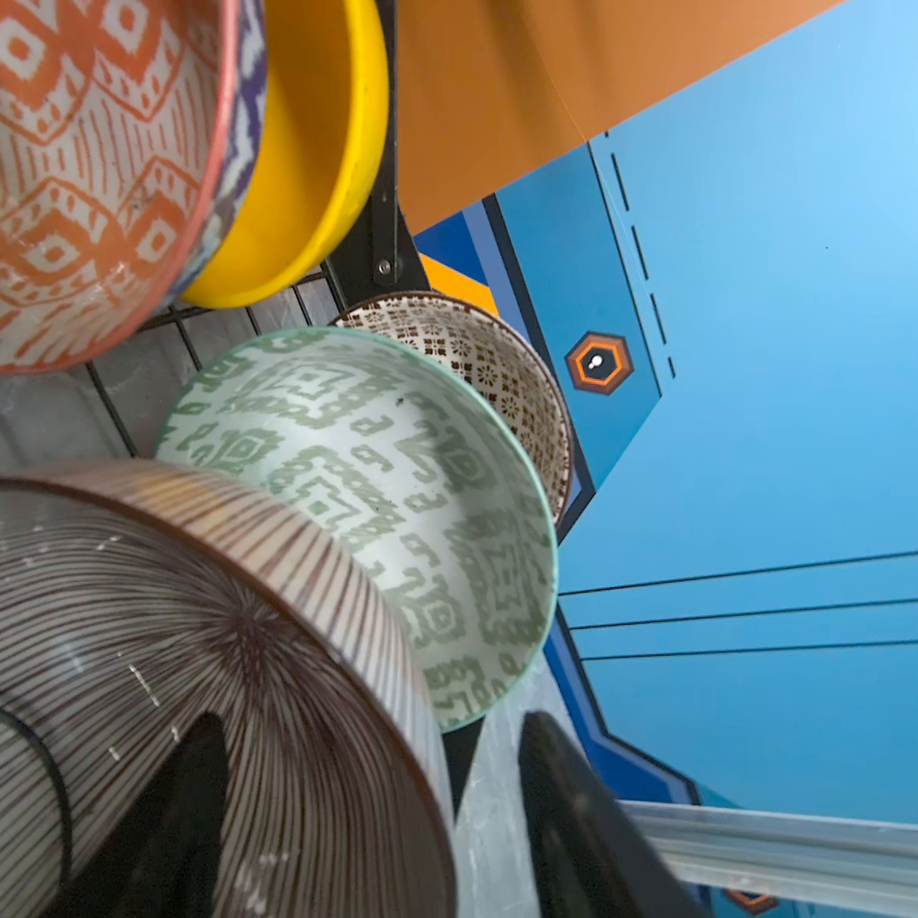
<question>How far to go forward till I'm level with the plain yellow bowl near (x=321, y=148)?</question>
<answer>About 9.2 centimetres.</answer>
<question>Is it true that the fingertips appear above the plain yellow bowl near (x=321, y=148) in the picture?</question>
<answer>No.</answer>
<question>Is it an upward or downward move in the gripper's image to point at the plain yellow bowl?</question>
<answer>Up.</answer>
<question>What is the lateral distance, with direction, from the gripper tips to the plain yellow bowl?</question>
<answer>Left by 1.4 centimetres.</answer>
